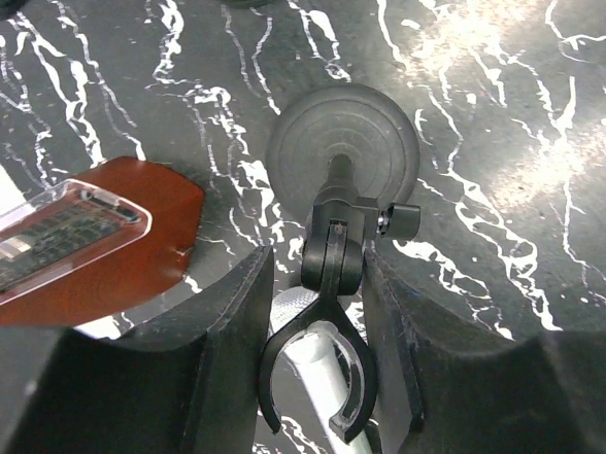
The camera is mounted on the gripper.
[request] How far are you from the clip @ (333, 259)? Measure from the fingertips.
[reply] 13 millimetres
